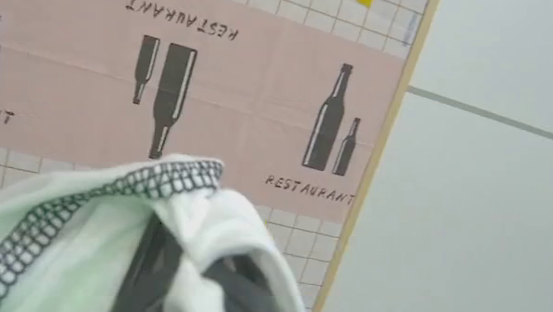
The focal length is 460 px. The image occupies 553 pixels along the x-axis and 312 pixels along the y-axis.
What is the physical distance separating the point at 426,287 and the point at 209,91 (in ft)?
2.69

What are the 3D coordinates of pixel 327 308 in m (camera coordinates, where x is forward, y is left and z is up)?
(1.141, -0.119, -0.367)

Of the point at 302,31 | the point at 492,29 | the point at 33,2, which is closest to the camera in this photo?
the point at 33,2

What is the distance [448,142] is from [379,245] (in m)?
0.28

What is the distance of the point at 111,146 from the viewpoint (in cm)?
69.1

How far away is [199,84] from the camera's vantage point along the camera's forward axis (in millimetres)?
725

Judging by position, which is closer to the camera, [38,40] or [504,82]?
[38,40]

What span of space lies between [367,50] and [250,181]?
0.29 metres

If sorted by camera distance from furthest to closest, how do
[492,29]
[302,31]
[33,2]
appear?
[492,29] > [302,31] > [33,2]

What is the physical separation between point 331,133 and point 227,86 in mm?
205

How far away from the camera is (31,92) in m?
0.63

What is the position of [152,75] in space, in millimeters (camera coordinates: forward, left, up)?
(693, 190, 126)

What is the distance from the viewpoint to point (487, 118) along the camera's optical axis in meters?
1.18

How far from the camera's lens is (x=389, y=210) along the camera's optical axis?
1.14 metres

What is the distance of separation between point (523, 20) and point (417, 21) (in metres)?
0.44

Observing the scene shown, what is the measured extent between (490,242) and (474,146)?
27.1cm

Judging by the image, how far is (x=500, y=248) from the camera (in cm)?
129.6

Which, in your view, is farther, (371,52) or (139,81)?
(371,52)

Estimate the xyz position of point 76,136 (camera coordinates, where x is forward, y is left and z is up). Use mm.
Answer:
(667, 306, 32)

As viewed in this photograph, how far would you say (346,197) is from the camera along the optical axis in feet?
2.86

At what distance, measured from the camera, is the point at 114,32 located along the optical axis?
65.8cm

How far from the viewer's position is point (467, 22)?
1.10m

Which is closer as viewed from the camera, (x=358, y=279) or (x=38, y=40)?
(x=38, y=40)
